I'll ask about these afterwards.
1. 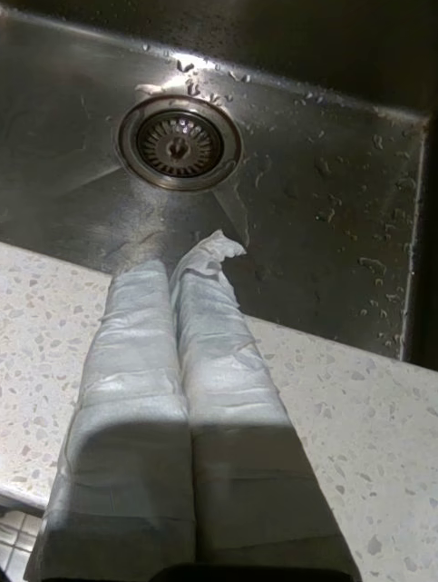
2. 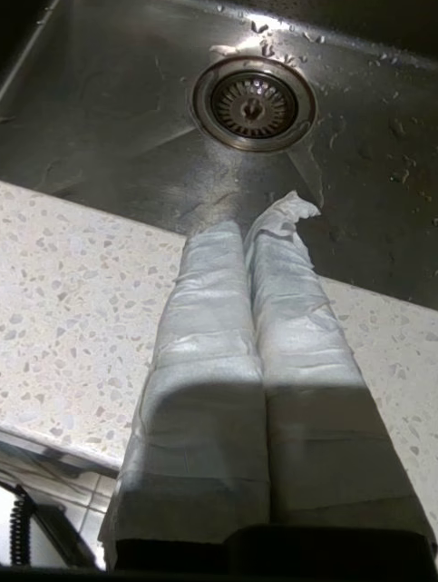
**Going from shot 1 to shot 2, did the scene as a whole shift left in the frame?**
no

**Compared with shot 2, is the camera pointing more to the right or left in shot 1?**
right

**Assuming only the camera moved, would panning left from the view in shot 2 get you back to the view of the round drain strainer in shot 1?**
no

